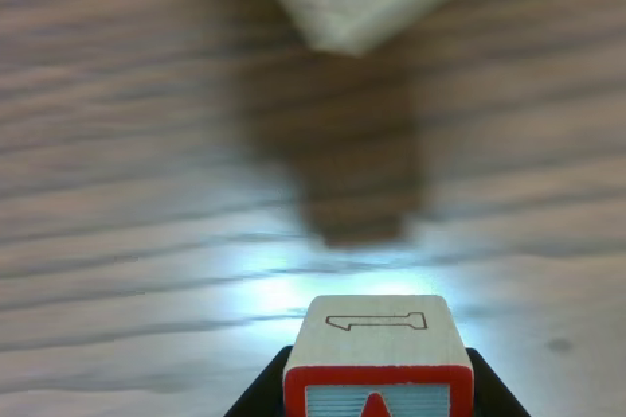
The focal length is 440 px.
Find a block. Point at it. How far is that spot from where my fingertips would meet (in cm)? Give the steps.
Where the fingertips would meet: pixel (370, 370), depth: about 9.5 cm
Block: pixel (379, 371), depth: about 6.9 cm
Forward = object depth - fingertip depth = 6.9 - 9.5 = -2.6 cm
Right of the fingertips: about 0.2 cm
Down from the fingertips: about -0.9 cm
Straight-line distance = sqrt(forward^2 + right^2 + down^2) = sqrt((-2.6)^2 + 0.2^2 + (-0.9)^2) = 2.8 cm
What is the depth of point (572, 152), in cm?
11.6
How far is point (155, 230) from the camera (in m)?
0.117
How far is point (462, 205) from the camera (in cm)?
12.0
